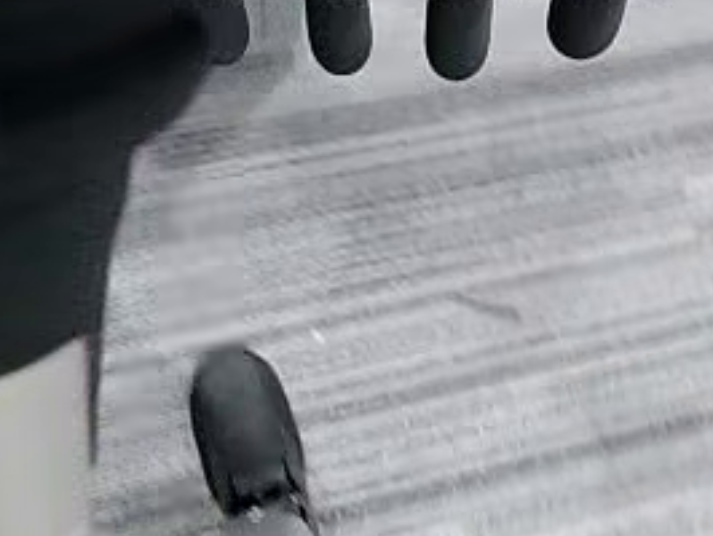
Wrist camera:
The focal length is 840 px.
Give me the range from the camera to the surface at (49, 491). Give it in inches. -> It's roughly 3.3 in from the lens.
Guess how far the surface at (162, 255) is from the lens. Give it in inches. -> About 22.0 in from the camera.
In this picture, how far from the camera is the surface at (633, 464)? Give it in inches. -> I'd say 22.7 in.
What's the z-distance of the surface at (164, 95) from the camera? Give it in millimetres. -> Roughly 61 mm.
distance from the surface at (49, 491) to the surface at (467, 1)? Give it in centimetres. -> They're about 13.1 cm apart.
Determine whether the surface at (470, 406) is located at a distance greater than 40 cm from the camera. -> yes
